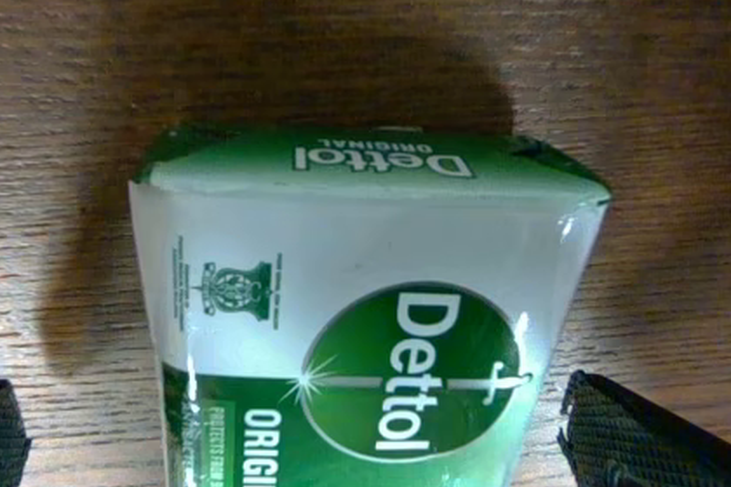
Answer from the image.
Based on the wrist camera, what up or down move of the end effector aligns it with the green packet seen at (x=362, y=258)? up by 3.9 cm
Which way is the green packet from the fingertips, left or right, and how far? right by 0.8 cm
